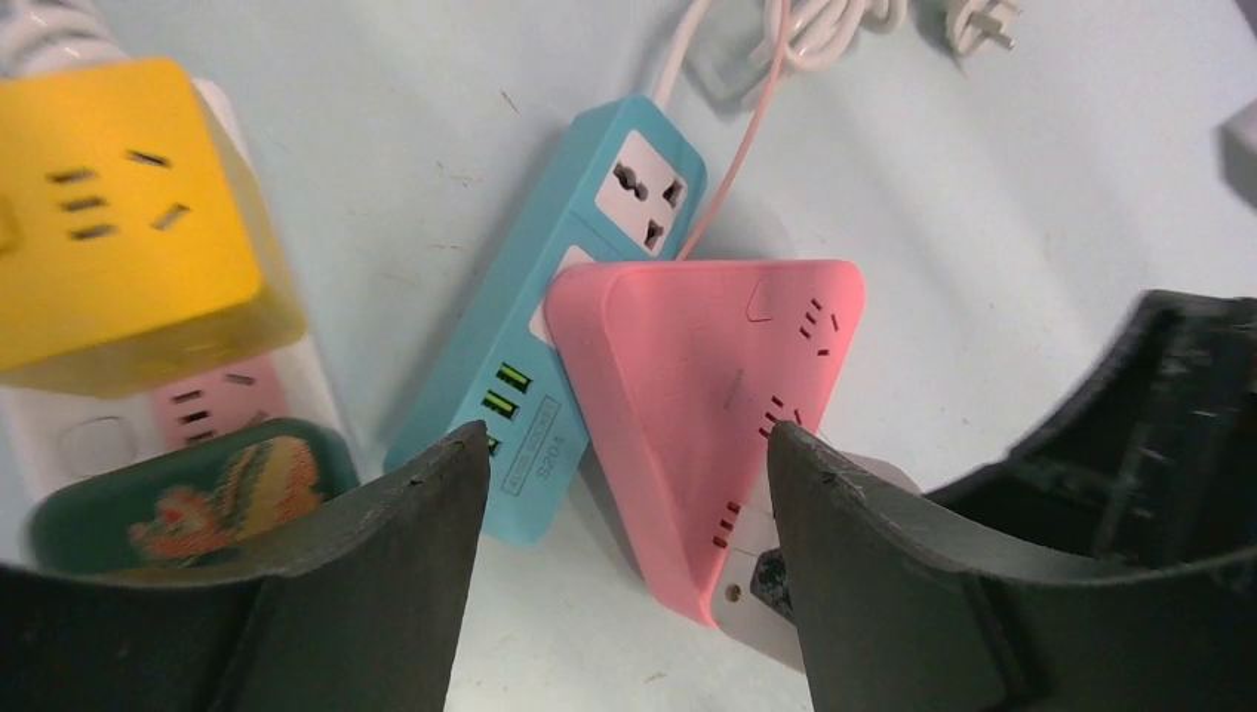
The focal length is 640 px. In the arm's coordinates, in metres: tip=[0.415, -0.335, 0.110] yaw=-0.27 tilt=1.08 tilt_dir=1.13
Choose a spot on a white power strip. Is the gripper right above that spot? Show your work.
White power strip: pixel (80, 436)
Spot straight below the gripper: (570, 448)
Gap right in the image ≈ -0.137 m
Gap up in the image ≈ 0.003 m
Image right, in the arm's axes = (cos(yaw), sin(yaw)) = (cos(-0.27), sin(-0.27)) = (0.964, -0.267)
Image up, in the arm's axes = (-sin(yaw), cos(yaw)) = (0.267, 0.964)
Move = gap right · image right + gap up · image up = -0.137 · (0.964, -0.267) + 0.003 · (0.267, 0.964) = (-0.131, 0.039) m
Goal = tip + move = (0.415, -0.335) + (-0.131, 0.039) = (0.284, -0.296) m
Length of the move = √((-0.131)² + 0.039²) = 0.137 m
Lined up (within 0.02 m)? 0.137 ≥ 0.02, so no
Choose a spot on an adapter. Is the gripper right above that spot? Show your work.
Adapter: pixel (700, 344)
Spot straight below the gripper: (570, 448)
Gap right in the image ≈ 0.038 m
Gap up in the image ≈ 0.032 m
Image right, in the arm's axes = (cos(yaw), sin(yaw)) = (cos(-0.27), sin(-0.27)) = (0.964, -0.267)
Image up, in the arm's axes = (-sin(yaw), cos(yaw)) = (0.267, 0.964)
Move = gap right · image right + gap up · image up = 0.038 · (0.964, -0.267) + 0.032 · (0.267, 0.964) = (0.045, 0.021) m
Goal = tip + move = (0.415, -0.335) + (0.045, 0.021) = (0.460, -0.314) m
Length of the move = √(0.045² + 0.021²) = 0.050 m
Lined up (within 0.02 m)? 0.050 ≥ 0.02, so no
